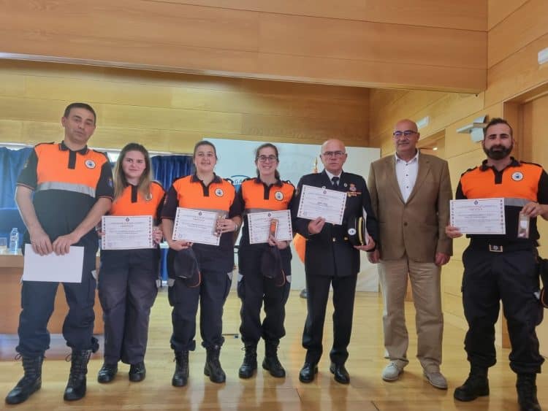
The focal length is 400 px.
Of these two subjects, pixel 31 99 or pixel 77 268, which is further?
pixel 31 99

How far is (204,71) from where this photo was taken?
11.8 ft

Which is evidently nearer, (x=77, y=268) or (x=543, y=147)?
(x=77, y=268)

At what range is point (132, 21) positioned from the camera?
3434 millimetres

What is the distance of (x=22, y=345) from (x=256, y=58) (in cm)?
283

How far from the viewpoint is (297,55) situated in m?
3.66

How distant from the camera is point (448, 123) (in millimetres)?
4422

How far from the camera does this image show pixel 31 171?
2.28 m

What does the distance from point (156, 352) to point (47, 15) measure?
2.94 m

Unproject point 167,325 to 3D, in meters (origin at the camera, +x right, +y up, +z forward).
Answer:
(-1.10, -1.24, 4.09)

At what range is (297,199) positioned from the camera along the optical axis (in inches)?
104

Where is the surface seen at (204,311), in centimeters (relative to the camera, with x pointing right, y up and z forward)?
(-45, -69, 257)

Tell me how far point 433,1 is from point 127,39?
2.91 meters

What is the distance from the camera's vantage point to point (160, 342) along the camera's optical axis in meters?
3.50

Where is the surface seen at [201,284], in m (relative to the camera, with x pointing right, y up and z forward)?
(-0.47, -0.51, 2.57)

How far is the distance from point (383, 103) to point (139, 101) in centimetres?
396

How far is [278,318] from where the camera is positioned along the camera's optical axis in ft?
8.82

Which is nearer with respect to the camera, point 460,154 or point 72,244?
point 72,244

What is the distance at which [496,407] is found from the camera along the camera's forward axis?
233cm

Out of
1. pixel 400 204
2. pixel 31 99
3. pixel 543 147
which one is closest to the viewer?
pixel 400 204

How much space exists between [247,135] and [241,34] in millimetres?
3146

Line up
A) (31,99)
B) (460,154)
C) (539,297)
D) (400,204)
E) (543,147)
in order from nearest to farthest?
(539,297)
(400,204)
(543,147)
(460,154)
(31,99)

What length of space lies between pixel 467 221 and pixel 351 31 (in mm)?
2258
